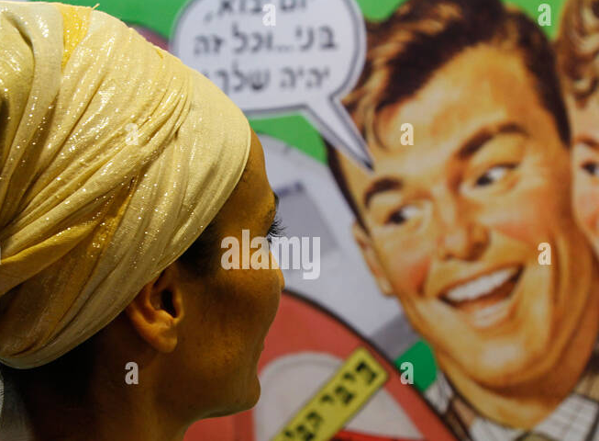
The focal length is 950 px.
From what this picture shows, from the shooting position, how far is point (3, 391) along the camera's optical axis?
43.0 inches

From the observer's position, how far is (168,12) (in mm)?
2379

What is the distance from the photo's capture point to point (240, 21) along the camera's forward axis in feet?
7.60

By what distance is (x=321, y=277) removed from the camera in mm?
2234

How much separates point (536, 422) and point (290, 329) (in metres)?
0.60

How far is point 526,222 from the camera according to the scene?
6.87 ft

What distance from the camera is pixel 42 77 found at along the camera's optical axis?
0.96 metres

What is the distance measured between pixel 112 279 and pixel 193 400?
23 centimetres

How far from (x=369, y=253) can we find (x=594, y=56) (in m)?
0.64

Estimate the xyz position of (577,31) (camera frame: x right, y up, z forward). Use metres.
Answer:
(0.60, 0.40, 2.09)

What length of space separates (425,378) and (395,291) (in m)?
0.21

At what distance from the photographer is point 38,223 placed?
3.05 feet

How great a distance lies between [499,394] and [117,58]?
4.40ft

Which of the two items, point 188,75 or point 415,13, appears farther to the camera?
point 415,13

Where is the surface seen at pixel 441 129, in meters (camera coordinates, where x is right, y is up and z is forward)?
(0.32, 0.20, 2.17)

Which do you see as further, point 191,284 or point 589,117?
point 589,117

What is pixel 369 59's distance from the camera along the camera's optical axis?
7.32 feet

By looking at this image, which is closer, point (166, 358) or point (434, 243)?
point (166, 358)

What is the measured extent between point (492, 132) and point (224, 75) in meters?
0.66

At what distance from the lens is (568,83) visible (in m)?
2.09

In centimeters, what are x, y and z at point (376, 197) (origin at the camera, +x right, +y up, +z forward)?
(18, 5, 220)
